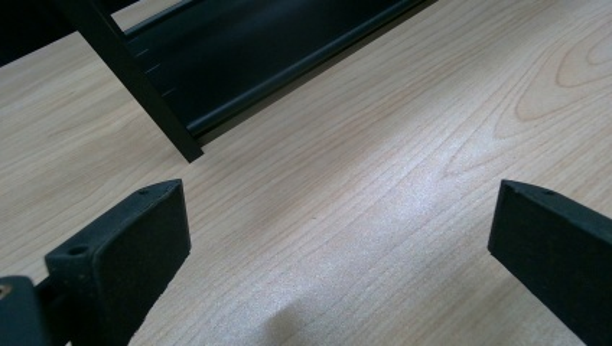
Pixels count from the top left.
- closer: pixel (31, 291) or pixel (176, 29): pixel (31, 291)
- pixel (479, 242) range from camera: 12.1 centimeters
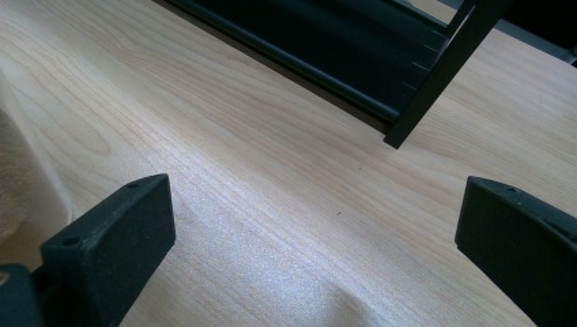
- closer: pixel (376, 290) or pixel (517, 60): pixel (376, 290)
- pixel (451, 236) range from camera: 16.6 centimeters
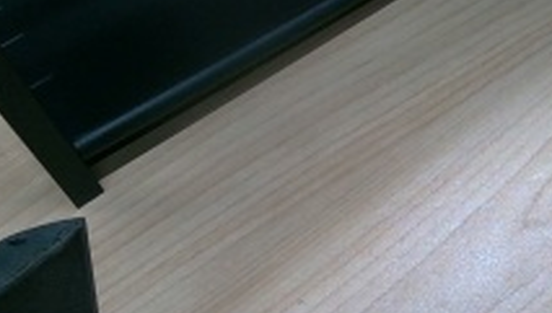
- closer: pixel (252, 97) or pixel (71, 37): pixel (252, 97)
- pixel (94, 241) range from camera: 18.2 centimeters
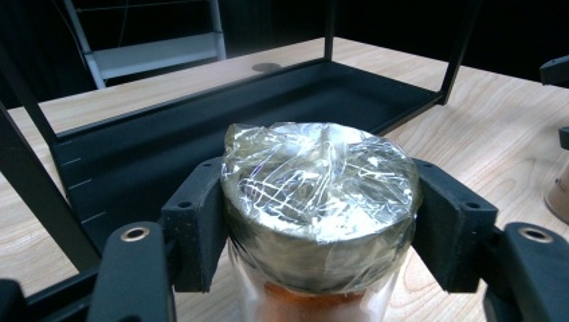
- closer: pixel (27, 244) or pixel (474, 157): pixel (27, 244)
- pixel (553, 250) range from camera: 6.0 centimeters
